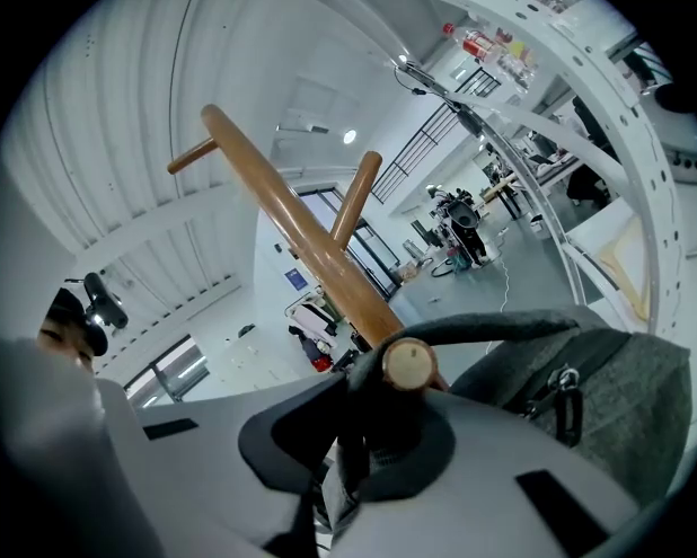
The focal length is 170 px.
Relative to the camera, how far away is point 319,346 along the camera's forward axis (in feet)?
8.84

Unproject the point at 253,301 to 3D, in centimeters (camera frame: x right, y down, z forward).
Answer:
(-165.7, 37.9, 273.2)

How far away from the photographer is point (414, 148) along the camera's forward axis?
429.8 cm

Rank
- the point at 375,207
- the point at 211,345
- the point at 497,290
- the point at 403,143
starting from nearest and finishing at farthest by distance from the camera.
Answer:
1. the point at 497,290
2. the point at 211,345
3. the point at 403,143
4. the point at 375,207

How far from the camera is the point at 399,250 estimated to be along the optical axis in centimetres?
569.0

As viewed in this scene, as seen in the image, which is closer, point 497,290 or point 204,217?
point 204,217

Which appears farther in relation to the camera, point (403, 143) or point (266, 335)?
point (403, 143)

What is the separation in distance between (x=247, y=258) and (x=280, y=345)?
4.811 ft

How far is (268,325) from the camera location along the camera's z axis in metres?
2.67

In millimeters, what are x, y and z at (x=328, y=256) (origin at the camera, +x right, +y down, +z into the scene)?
(-14, -16, 123)

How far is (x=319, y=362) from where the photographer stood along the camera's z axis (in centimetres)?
263.3

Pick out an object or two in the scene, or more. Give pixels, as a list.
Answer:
- darker strap (500, 327)
- round-ended peg (409, 363)

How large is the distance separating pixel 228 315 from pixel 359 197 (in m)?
3.10

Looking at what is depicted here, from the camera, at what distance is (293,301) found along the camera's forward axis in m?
3.11

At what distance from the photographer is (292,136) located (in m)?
3.35

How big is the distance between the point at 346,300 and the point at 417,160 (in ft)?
19.87

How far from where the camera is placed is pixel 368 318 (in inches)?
4.60

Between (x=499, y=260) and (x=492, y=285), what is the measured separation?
0.60m
